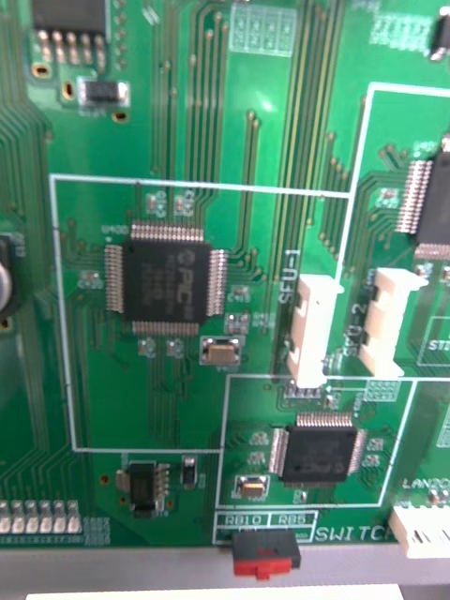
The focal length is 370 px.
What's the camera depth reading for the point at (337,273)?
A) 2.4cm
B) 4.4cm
B)
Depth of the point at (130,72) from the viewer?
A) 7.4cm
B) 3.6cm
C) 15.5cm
B)
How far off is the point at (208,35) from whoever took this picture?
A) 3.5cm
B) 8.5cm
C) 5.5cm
A)
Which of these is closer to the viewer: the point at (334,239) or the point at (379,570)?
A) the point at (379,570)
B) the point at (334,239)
B)
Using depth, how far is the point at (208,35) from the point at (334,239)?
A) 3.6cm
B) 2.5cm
B)
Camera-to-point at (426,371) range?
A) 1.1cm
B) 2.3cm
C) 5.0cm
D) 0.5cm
C)
